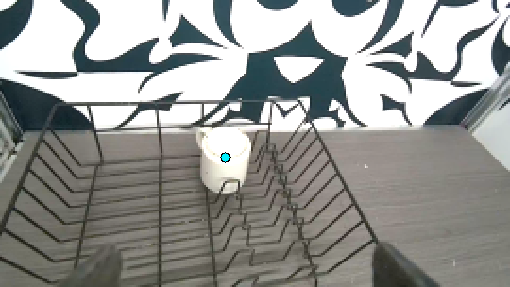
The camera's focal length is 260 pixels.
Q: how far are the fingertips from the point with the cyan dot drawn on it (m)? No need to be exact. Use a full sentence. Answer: Straight-line range from the fingertips to the point with the cyan dot drawn on it: 0.32 m.
